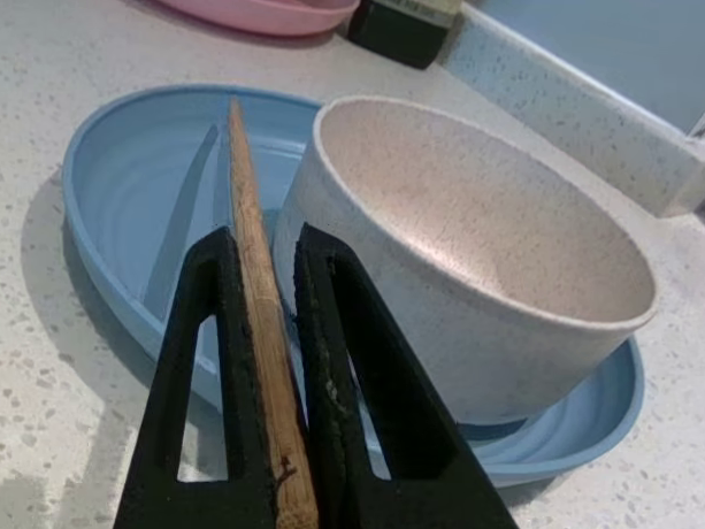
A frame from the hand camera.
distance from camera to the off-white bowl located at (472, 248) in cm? 30.4 centimetres.
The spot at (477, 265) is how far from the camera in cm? 30.3 centimetres.
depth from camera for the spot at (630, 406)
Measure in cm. 23.8 centimetres.
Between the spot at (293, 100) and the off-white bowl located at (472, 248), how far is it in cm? 10.1 centimetres.
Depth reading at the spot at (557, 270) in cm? 28.7 centimetres.
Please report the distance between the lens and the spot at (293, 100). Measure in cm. 33.0 centimetres.
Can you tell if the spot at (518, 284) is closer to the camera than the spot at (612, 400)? Nope.
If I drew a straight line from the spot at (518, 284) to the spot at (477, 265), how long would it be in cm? 1.7 centimetres.
